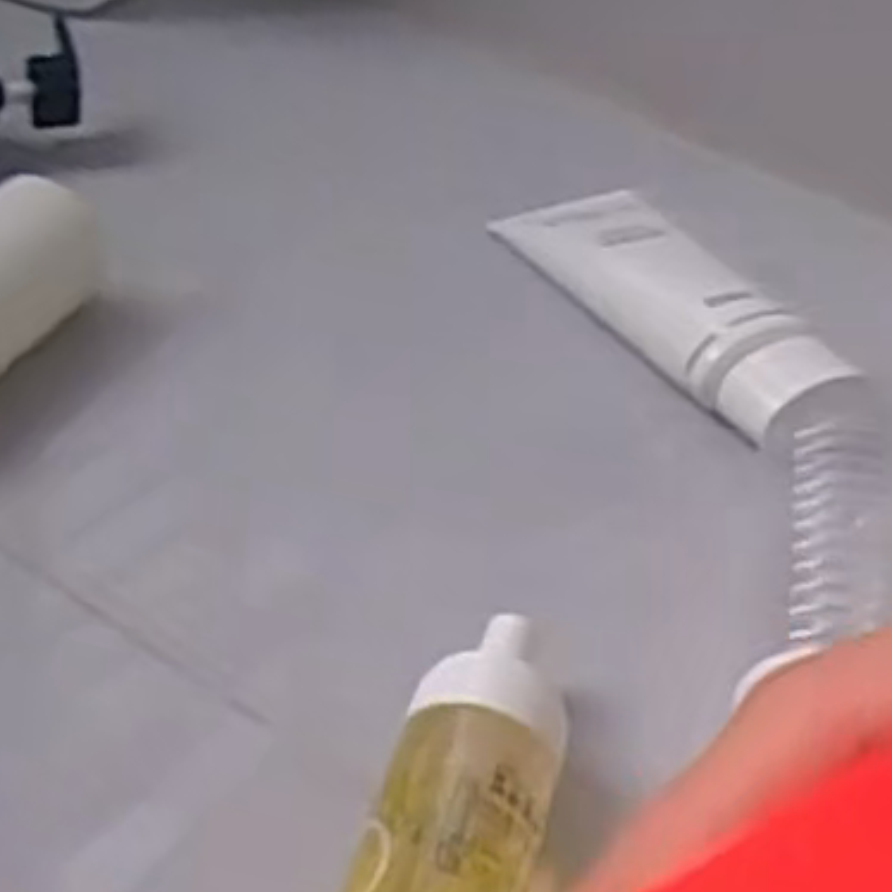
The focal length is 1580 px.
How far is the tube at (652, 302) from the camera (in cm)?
64.0
